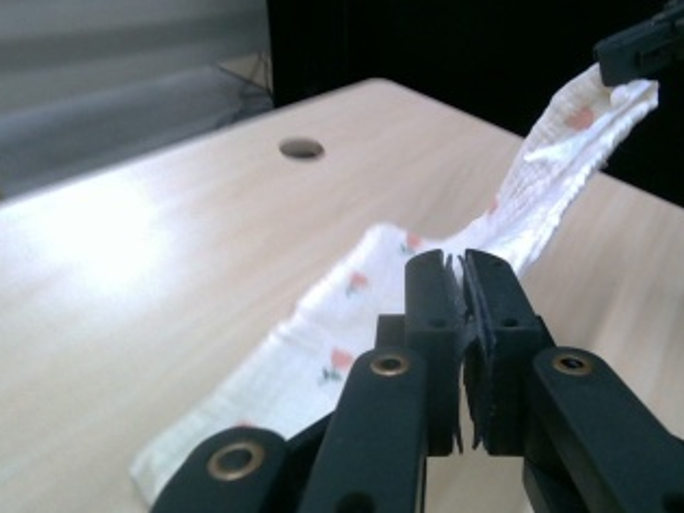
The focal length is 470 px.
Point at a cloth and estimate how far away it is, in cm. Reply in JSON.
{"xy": [275, 395], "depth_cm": 29.3}
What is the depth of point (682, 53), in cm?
26.7
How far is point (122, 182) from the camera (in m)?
0.426
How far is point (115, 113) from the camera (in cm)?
169.5
